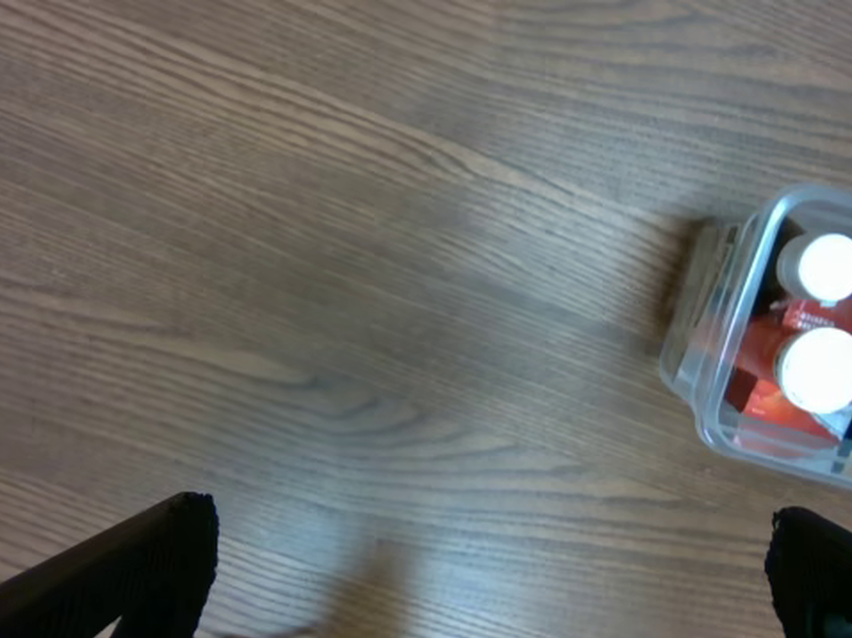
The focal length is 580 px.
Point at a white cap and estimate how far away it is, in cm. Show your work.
Location: (822, 366)
Edge pixels: (821, 328), (821, 412)
Size in the image = 412 - 328 = 84 px
Actual size: about 3.3 cm
Depth = focal length * actual size / size in the image = 580 * 3.3 / 84 = 22.8 cm
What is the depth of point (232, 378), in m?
0.354
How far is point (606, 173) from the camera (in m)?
0.350
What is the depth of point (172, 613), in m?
0.084
